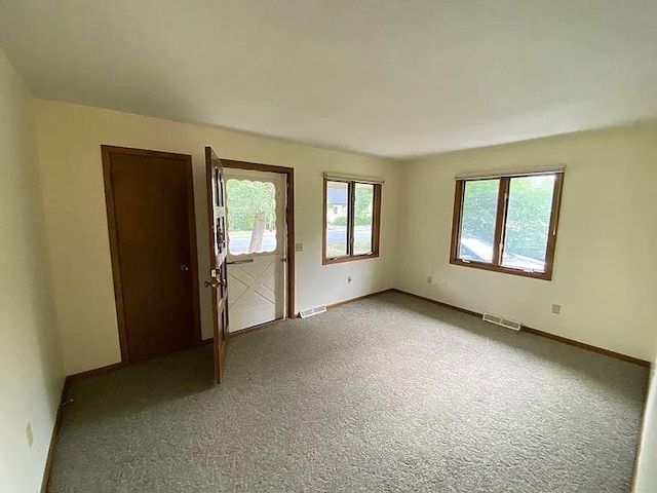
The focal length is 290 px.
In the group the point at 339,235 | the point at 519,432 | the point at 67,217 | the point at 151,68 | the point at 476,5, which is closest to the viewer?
the point at 476,5

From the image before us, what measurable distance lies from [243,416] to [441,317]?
2.91 metres

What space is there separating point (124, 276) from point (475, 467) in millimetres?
3051

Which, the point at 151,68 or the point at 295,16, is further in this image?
the point at 151,68

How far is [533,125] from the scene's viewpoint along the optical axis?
2641 millimetres

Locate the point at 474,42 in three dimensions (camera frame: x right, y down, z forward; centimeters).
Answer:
(68, -95, 135)

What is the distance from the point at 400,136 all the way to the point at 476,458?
9.22 feet

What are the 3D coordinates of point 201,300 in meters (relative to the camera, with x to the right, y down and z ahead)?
(-1.35, 0.57, 3.06)

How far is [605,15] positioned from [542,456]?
2314mm

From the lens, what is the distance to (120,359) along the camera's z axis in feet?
8.77

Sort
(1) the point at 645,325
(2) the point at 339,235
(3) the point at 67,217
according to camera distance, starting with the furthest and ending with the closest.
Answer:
(2) the point at 339,235, (1) the point at 645,325, (3) the point at 67,217

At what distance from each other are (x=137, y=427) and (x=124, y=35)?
2.32 metres

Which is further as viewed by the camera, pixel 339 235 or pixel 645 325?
pixel 339 235

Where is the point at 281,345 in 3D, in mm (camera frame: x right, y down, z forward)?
(-514, 1091, 3164)

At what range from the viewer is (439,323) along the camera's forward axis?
3807 millimetres

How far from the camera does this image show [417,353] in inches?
118

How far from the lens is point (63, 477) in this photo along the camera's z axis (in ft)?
5.26

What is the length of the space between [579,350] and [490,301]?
1.02 metres

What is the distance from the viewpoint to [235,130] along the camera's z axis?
3.03m

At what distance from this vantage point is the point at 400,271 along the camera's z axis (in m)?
5.11

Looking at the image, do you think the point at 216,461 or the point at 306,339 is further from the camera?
the point at 306,339

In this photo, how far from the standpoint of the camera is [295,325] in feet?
12.1

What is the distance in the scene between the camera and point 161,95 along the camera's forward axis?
2.07 metres
